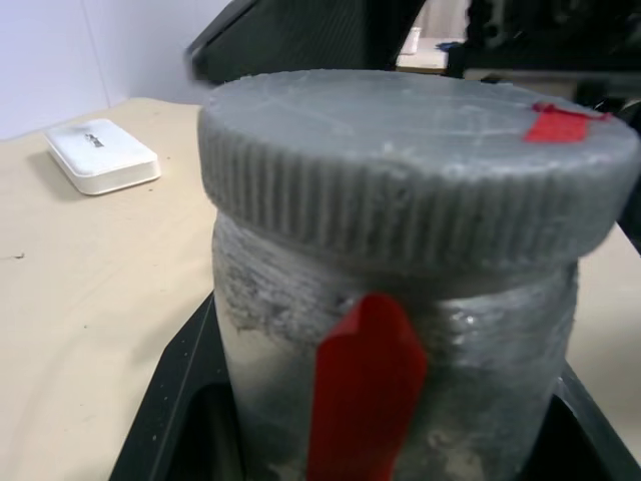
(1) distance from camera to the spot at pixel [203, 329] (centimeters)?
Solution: Close to 6.9 cm.
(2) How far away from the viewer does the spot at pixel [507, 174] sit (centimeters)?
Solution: The spot at pixel [507, 174] sits about 4.9 cm away.
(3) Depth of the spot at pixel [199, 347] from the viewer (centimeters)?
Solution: About 6.6 cm.
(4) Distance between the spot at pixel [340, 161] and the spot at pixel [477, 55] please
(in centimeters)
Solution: Estimated: 8.8 cm.
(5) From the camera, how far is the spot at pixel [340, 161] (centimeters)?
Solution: Its depth is about 5.2 cm.
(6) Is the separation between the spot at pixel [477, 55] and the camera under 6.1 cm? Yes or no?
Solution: no
